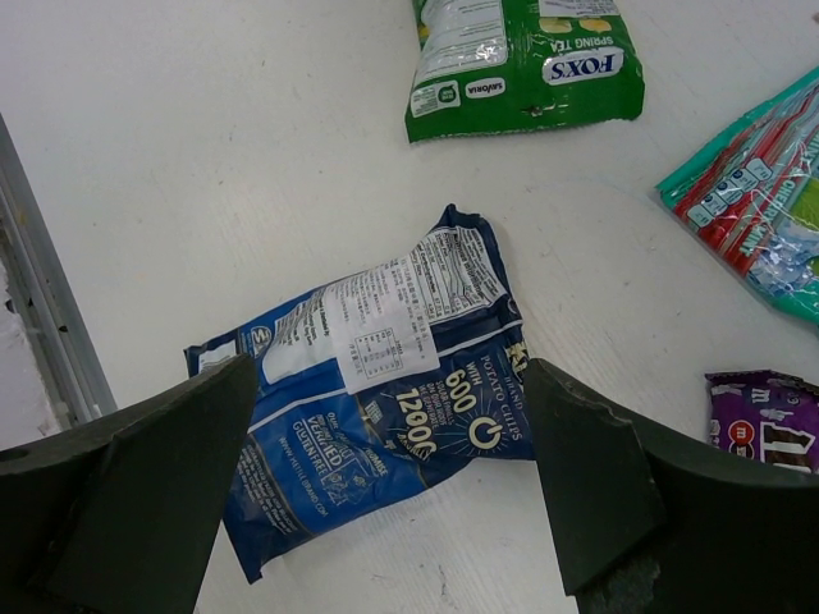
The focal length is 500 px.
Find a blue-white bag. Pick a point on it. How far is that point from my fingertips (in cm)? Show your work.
Where the fingertips would meet: at (388, 370), depth ≈ 14.9 cm
Blue-white bag: at (390, 367), depth ≈ 25.8 cm
Ahead = object depth - fingertip depth = 25.8 - 14.9 = 10.9 cm
Right of the fingertips ≈ -0.3 cm
Down from the fingertips ≈ 1.1 cm
Total distance = sqrt(ahead^2 + right^2 + down^2) = sqrt(10.9^2 + (-0.3)^2 + 1.1^2) = 11.0 cm
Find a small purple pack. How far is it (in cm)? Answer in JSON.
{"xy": [763, 409], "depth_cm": 23.1}
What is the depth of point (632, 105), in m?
0.282
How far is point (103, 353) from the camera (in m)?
0.339
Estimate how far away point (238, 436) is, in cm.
13.5
